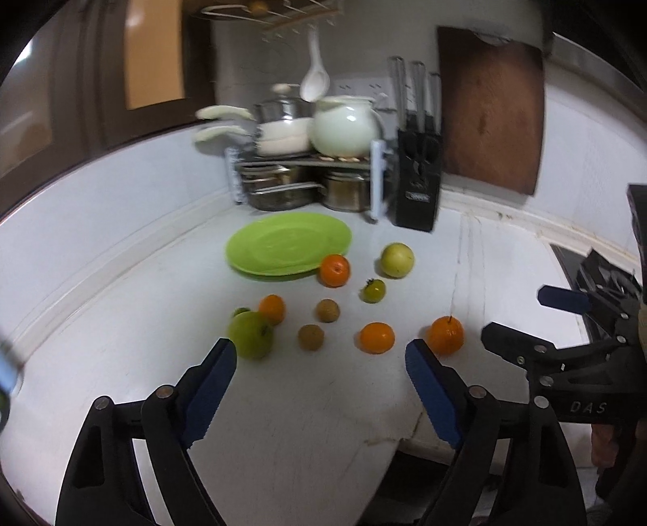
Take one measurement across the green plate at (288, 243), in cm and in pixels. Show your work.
True size: about 22.0 cm
Opposite edges: (226, 254), (351, 232)
Apparent size = sqrt((351 - 226)^2 + (254 - 232)^2) = 127 px
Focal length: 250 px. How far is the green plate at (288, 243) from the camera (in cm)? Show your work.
Depth = focal length * true size / apparent size = 250 * 22.0 / 127 = 43.3 cm
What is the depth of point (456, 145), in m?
0.462
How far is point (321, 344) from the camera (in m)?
0.258
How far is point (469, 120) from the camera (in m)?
0.410
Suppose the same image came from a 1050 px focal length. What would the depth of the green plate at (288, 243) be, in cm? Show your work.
Depth = focal length * true size / apparent size = 1050 * 22.0 / 127 = 181.9 cm
